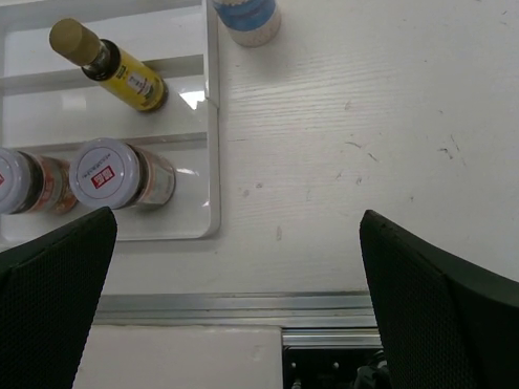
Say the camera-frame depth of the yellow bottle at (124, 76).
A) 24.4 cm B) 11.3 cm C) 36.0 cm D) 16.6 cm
C
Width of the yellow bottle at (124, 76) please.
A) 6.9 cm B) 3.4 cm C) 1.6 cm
B
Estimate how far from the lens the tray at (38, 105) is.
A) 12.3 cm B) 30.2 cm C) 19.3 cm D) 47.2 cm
D
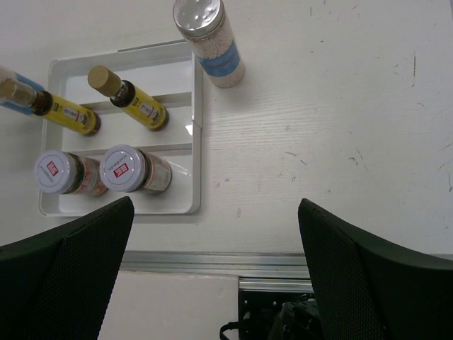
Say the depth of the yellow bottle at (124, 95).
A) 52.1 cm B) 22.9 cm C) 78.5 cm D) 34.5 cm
D
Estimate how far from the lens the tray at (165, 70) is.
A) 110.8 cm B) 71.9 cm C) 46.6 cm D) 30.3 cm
C
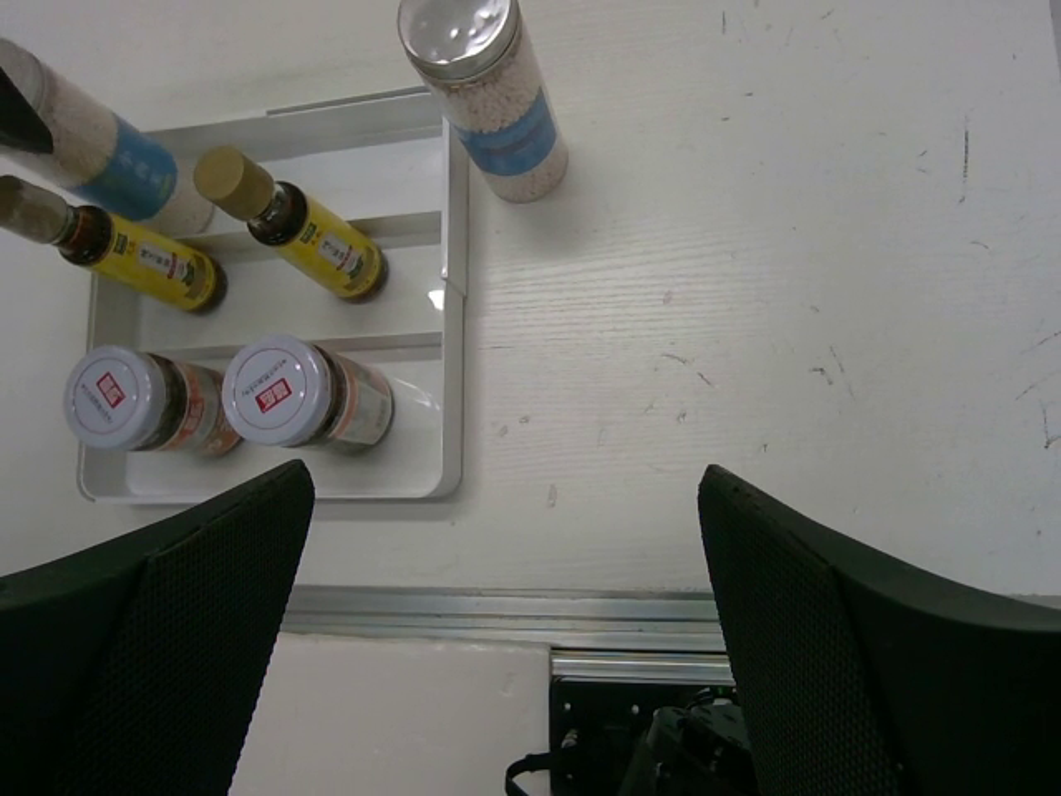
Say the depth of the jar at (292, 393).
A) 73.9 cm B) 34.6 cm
B
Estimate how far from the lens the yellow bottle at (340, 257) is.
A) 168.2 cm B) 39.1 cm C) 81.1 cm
B
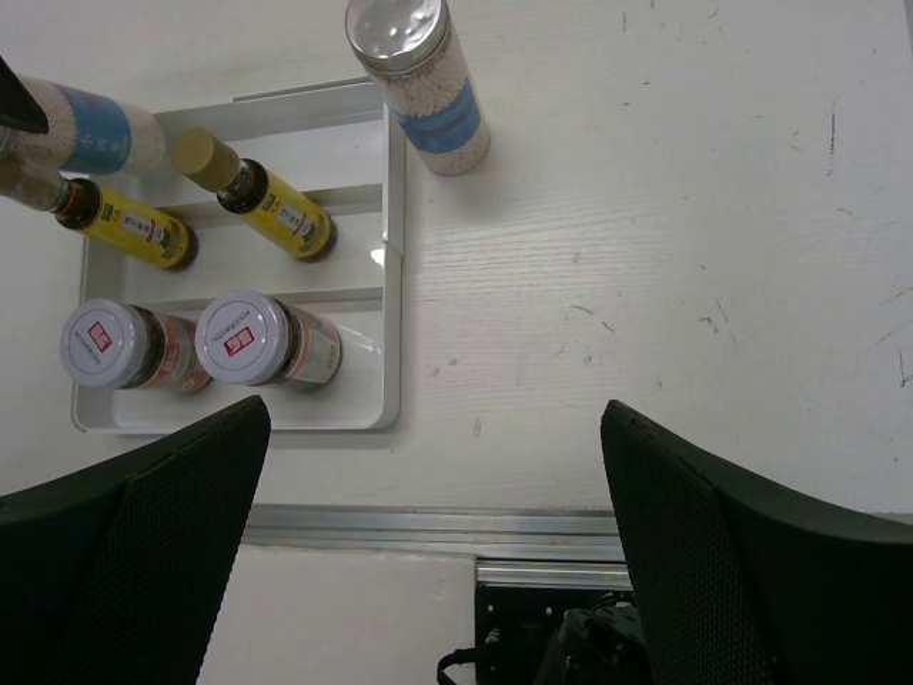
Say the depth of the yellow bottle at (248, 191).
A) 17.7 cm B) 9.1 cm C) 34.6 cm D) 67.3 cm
C
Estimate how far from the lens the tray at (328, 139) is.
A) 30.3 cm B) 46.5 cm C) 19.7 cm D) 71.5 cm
B
